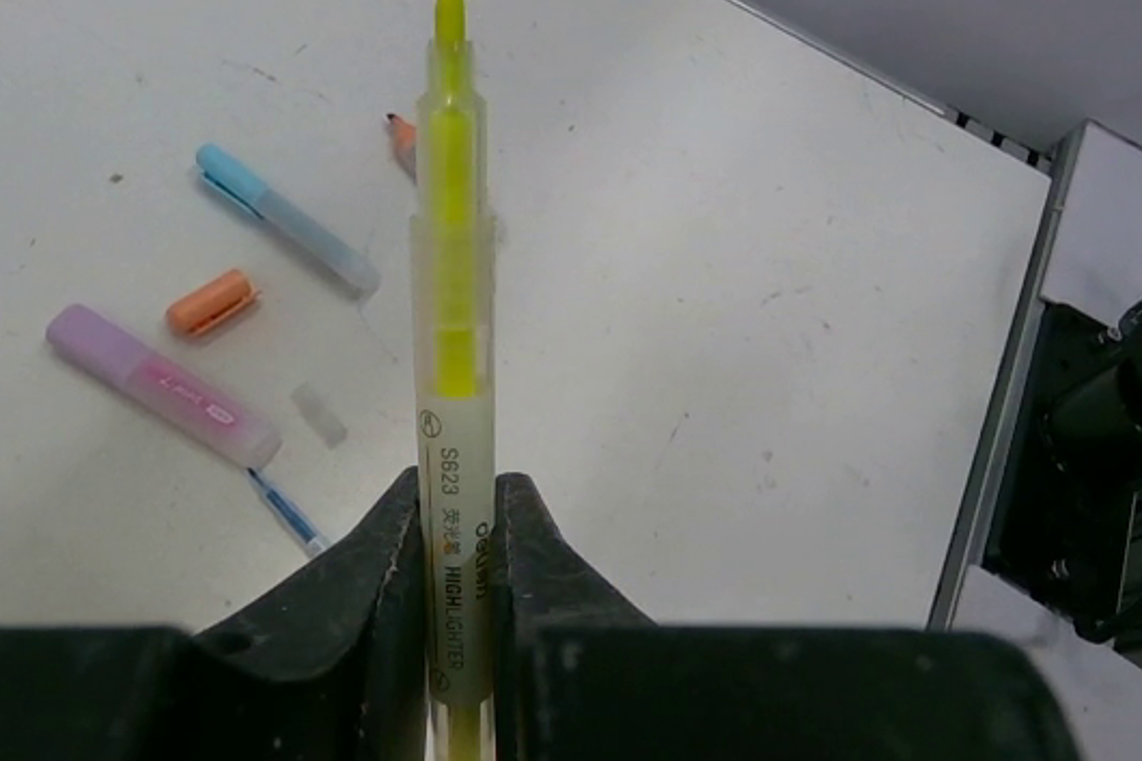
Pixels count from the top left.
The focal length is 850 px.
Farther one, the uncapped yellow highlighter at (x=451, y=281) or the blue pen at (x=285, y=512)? blue pen
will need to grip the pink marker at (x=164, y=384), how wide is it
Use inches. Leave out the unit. 1.0
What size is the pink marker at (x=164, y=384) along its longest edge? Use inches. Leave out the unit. 4.7
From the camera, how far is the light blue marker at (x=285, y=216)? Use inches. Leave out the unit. 17.3
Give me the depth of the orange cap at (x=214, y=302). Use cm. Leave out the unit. 40.8
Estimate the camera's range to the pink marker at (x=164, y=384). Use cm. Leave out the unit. 38.7
